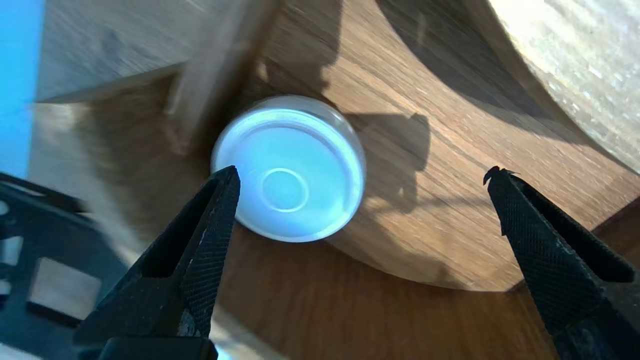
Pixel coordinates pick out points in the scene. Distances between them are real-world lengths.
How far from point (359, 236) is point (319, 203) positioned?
8.9 centimetres

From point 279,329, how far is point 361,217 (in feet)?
0.32

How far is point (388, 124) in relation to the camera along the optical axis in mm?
201

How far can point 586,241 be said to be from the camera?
79 mm

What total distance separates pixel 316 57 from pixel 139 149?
0.354ft

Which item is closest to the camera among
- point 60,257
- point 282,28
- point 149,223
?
point 149,223

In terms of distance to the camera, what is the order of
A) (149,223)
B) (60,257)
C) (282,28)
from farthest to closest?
(60,257)
(282,28)
(149,223)

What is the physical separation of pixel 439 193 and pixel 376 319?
93 millimetres

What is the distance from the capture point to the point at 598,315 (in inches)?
2.63

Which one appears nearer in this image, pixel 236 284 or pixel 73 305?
pixel 236 284

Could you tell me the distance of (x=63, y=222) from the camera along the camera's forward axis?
0.815 feet

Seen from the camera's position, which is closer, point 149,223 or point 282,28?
point 149,223

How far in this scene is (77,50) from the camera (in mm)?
211

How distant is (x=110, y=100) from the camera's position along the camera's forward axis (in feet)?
0.39

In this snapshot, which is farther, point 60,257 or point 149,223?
point 60,257

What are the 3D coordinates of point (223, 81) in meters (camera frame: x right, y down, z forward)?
(-0.045, -0.047, 0.152)

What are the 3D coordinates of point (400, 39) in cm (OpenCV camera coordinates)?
(4.4, -7.8, 17.8)

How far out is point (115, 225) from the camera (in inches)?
4.96

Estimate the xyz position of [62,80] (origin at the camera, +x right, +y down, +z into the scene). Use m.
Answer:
(-0.174, -0.068, 0.218)

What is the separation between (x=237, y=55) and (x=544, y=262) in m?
0.14

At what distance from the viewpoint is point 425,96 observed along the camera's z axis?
190 millimetres

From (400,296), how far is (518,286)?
0.09 metres

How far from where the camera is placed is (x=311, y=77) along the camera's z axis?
19.4cm
